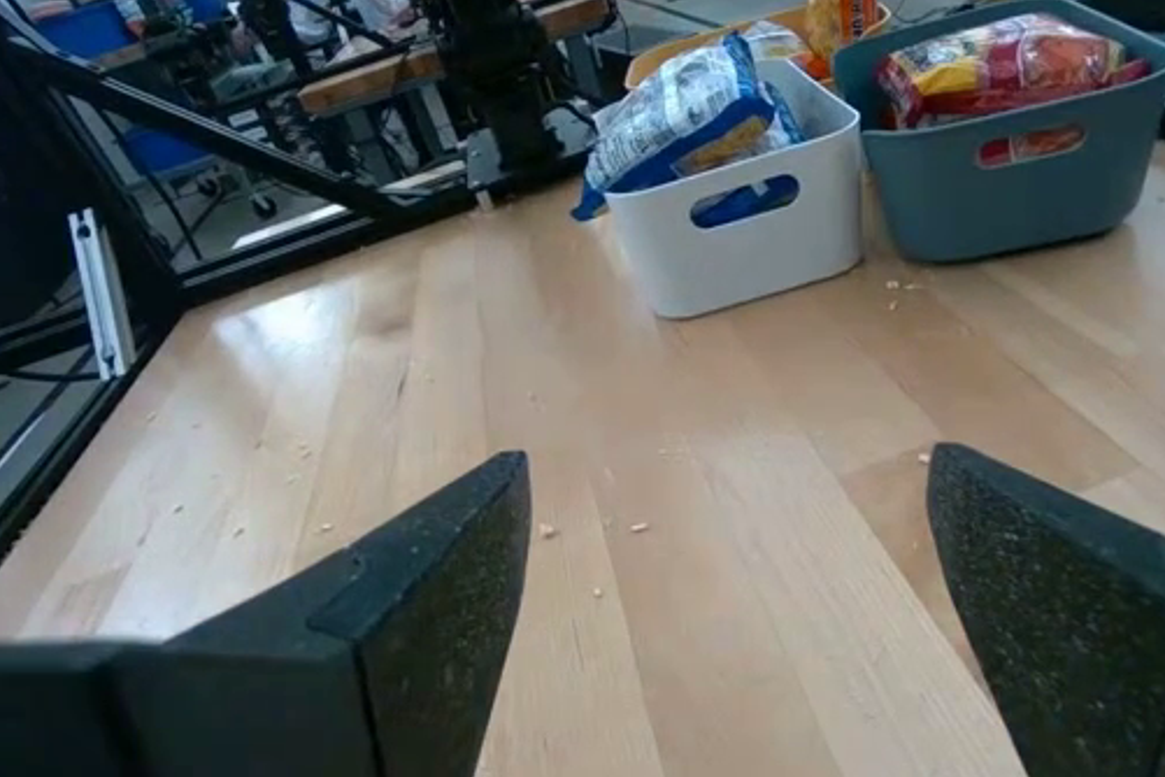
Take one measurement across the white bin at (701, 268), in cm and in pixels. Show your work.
Real size: about 13.6 cm
Opposite edges: (611, 221), (860, 150)
Size in pixels = sqrt((860 - 611)^2 + (221 - 150)^2) = 259 px
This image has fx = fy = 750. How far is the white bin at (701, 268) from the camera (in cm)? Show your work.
Depth = focal length * real size / size in pixels = 750 * 13.6 / 259 = 39.4 cm
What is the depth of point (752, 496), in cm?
30.7
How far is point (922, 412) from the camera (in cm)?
31.9
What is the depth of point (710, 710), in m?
0.236
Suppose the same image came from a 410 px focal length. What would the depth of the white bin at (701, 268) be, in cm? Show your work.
Depth = focal length * real size / size in pixels = 410 * 13.6 / 259 = 21.5 cm
